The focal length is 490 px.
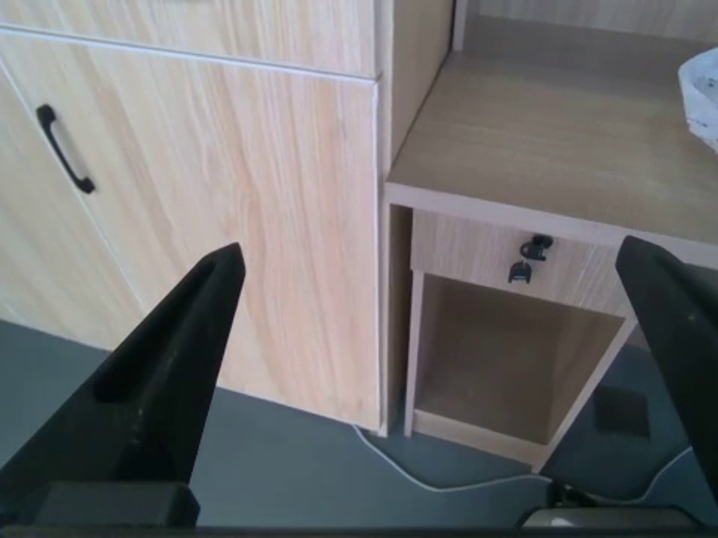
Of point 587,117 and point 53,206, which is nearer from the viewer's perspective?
point 587,117

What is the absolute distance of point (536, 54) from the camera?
69.6cm

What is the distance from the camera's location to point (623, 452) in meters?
0.968

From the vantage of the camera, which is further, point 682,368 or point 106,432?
point 682,368

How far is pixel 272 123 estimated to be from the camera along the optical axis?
518 mm

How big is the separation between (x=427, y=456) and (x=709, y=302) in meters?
0.987

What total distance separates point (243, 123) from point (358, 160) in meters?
0.128

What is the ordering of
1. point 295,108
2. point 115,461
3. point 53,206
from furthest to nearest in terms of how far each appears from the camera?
point 53,206 → point 295,108 → point 115,461

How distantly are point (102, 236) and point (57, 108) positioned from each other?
0.222 m

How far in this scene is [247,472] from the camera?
3.300 feet

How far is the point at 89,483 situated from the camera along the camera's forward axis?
0.069 meters

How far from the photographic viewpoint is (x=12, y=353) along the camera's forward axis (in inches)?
48.12

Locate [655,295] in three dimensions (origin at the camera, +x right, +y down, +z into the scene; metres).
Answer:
(0.069, 0.006, 0.111)

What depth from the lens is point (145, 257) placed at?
2.530 feet

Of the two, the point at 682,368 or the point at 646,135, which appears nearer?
the point at 682,368

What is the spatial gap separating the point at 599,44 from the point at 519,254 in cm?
39.7

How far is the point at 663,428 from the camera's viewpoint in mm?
988

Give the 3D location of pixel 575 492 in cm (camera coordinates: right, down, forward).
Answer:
(42.0, 43.5, 92.0)

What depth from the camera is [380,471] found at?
0.989 m

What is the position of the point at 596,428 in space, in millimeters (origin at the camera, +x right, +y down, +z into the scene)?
(498, 336, 997)

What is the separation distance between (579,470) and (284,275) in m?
0.724

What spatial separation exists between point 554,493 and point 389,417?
0.352m

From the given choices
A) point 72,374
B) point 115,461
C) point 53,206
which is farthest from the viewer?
point 72,374
